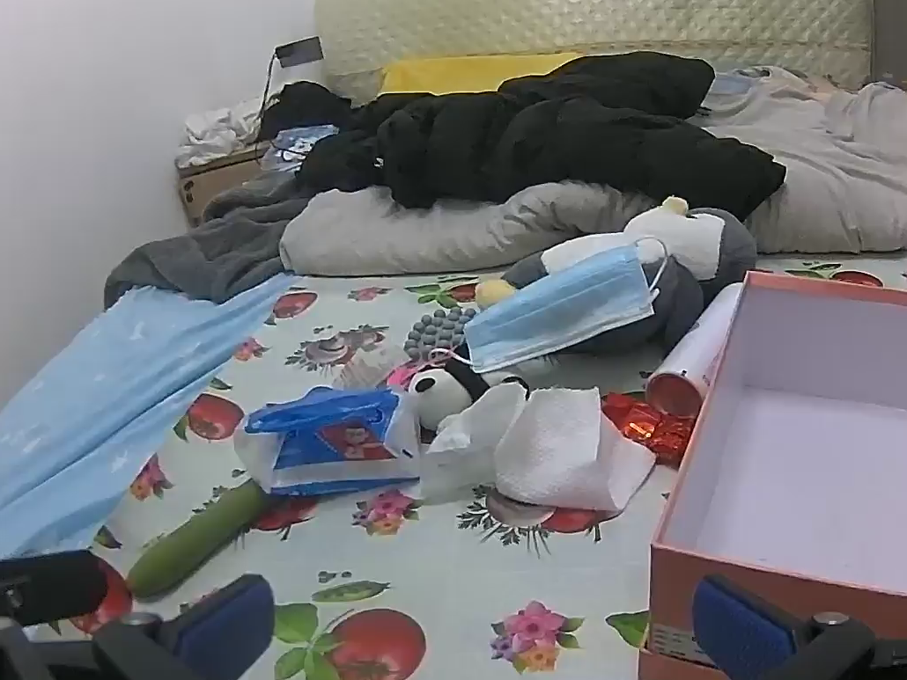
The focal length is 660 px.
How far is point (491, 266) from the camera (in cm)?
87.0
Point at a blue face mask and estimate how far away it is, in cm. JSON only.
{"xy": [598, 295], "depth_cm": 55.7}
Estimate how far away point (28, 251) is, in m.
1.323
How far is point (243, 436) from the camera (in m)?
0.527
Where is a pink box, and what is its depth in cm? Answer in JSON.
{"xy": [902, 462], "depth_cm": 47.0}
